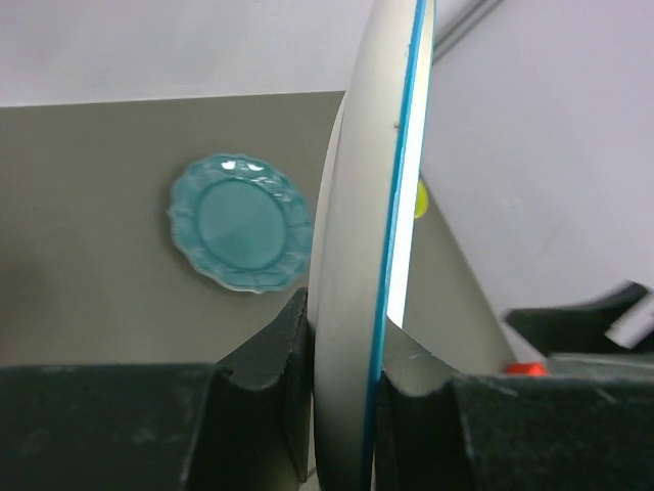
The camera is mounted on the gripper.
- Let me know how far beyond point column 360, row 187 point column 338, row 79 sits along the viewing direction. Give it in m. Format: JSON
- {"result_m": 0.673}
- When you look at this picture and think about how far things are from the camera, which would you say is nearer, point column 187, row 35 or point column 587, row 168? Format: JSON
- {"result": "point column 187, row 35"}
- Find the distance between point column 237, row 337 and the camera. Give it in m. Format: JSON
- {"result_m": 0.501}
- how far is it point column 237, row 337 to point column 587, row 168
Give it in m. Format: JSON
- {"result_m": 0.614}
